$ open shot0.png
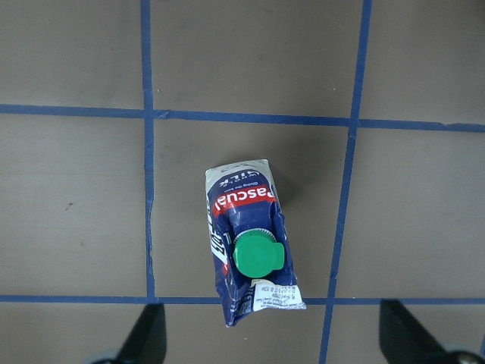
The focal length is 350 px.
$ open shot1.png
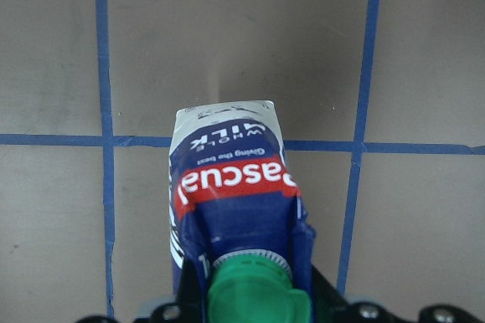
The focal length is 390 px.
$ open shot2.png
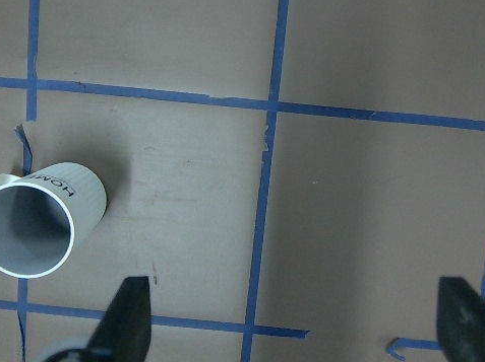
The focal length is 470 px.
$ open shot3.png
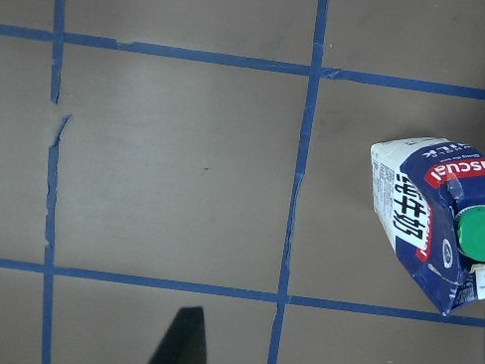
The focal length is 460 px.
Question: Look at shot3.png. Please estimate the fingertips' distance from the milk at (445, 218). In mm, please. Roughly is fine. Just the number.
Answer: 141

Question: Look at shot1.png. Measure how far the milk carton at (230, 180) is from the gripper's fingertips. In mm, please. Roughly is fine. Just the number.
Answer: 46

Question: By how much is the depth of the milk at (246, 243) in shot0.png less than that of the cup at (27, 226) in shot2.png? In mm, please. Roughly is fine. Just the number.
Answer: 216

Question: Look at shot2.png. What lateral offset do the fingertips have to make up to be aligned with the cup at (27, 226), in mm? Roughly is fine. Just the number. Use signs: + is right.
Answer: -233

